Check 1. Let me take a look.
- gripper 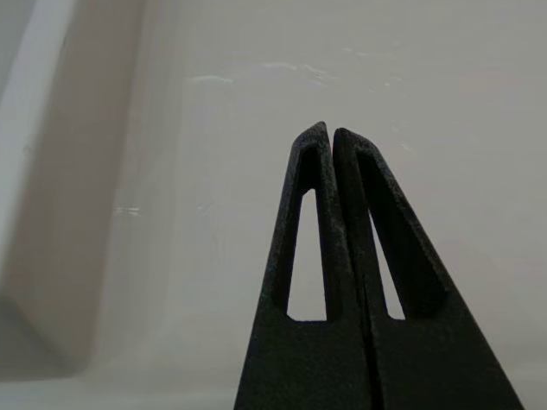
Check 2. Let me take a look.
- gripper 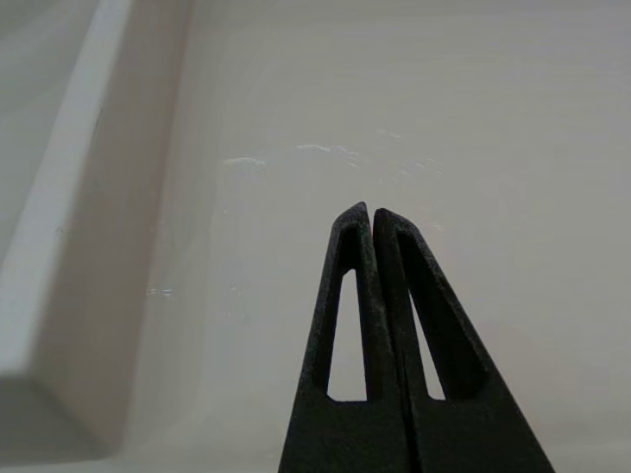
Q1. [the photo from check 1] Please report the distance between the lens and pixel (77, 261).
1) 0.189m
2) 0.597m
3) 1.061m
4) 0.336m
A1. 1)

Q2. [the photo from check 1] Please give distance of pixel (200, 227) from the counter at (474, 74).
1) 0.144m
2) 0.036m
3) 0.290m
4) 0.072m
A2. 1)

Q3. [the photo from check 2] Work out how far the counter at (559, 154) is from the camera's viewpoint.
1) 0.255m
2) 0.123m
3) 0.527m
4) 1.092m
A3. 1)

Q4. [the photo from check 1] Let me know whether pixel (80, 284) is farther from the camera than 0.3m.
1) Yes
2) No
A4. 2)

